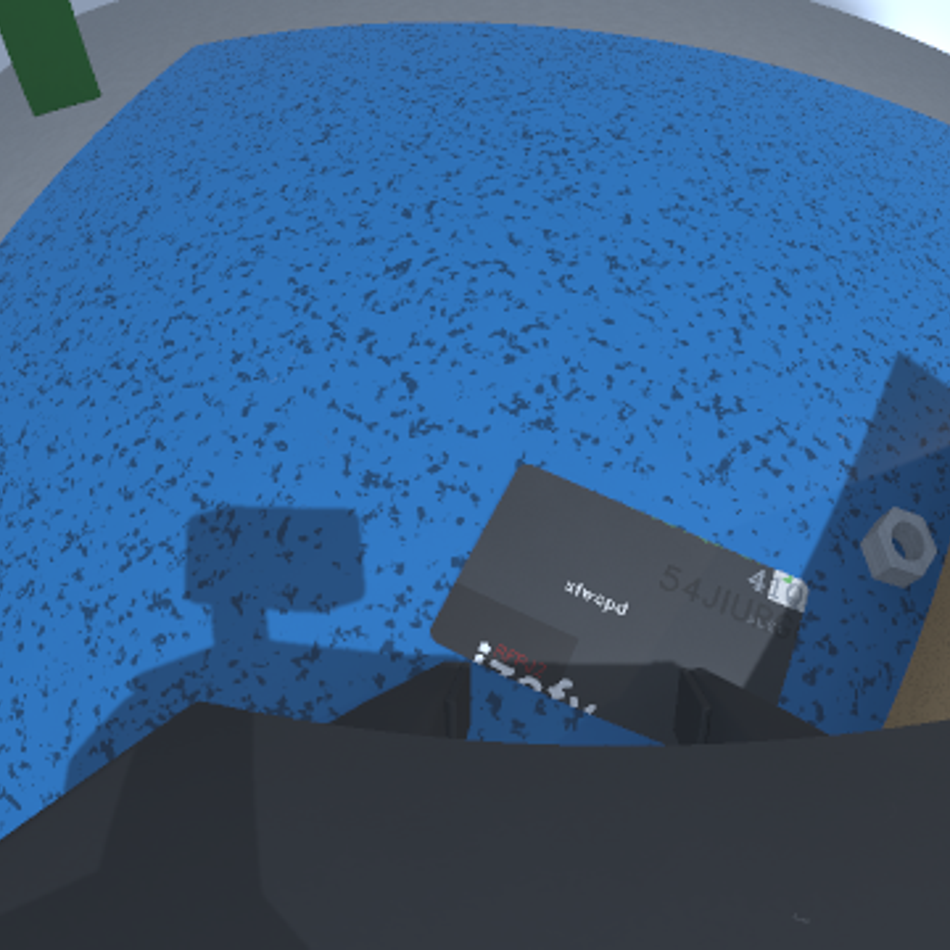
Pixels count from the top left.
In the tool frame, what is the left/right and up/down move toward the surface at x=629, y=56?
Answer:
4.2 centimeters to the right / 30.7 centimeters up
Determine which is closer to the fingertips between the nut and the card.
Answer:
the card
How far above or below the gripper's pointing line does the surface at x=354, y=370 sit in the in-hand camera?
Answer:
8.0 centimeters up
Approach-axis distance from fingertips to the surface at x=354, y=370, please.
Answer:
4.8 centimeters
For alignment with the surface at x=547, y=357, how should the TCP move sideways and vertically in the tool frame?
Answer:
0.7 centimeters to the left / 8.4 centimeters up
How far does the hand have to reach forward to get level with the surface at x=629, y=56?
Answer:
19.2 centimeters
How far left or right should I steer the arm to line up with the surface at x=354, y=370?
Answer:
6.5 centimeters to the left
